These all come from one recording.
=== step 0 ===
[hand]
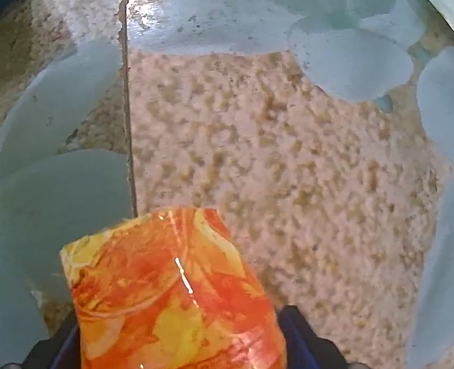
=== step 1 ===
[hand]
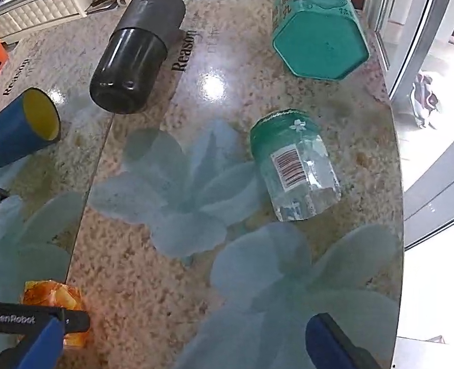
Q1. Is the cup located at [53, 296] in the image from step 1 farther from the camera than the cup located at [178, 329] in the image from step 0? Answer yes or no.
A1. yes

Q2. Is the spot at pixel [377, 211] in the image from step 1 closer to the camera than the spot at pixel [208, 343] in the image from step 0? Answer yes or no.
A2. no

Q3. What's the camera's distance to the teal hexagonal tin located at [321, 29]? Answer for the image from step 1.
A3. 269 millimeters

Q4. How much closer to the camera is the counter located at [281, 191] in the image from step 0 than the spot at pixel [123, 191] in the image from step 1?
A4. 171 millimeters

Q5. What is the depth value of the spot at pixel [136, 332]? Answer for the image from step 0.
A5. 61 millimeters

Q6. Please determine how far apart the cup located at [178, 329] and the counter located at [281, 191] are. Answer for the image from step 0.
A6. 78 millimeters

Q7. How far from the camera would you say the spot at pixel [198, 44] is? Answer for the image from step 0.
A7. 136 millimeters

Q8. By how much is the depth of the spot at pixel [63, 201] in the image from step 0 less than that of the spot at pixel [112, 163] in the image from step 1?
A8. 188 millimeters

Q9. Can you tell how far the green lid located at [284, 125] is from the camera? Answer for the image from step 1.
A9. 236 millimeters

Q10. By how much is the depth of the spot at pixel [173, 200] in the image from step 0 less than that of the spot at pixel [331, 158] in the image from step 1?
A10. 167 millimeters

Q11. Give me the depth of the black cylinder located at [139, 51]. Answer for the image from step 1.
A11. 297 millimeters

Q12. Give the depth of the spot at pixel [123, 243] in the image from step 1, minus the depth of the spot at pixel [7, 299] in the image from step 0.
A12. 156 millimeters

